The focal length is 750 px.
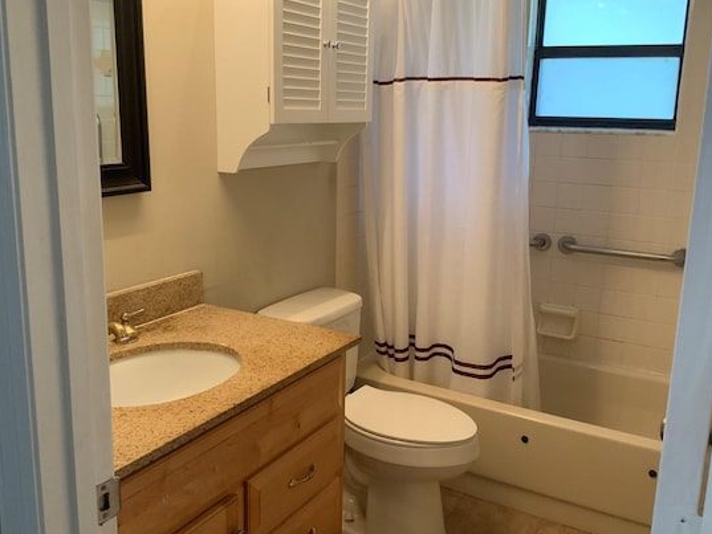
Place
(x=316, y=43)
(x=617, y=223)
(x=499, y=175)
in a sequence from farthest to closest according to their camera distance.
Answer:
(x=617, y=223) > (x=499, y=175) > (x=316, y=43)

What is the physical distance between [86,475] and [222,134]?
137cm

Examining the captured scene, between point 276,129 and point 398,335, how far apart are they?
1.04m

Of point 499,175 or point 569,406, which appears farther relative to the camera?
point 569,406

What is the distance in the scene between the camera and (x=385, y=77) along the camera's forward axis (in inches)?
108

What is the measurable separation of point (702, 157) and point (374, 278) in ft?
7.41

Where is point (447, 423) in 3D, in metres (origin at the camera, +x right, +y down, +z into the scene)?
(0.29, 0.50, 2.38)

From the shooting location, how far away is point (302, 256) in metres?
2.67

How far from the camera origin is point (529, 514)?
2.70m

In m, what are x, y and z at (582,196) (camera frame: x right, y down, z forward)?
(0.97, -0.30, 3.20)

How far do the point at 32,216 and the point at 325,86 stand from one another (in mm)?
1551

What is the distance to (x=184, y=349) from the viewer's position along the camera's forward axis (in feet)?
6.14

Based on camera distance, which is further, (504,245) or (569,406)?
(569,406)

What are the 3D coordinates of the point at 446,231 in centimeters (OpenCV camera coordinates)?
(33, -13, 273)

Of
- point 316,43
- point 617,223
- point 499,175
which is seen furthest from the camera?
point 617,223

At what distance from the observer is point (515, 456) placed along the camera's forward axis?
8.74 feet

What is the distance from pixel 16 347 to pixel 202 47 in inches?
55.2

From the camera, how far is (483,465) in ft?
8.98

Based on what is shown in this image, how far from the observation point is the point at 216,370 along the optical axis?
184cm

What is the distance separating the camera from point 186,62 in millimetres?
2018

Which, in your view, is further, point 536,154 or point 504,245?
point 536,154

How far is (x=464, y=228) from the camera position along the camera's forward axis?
2689mm

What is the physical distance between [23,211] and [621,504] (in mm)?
2266
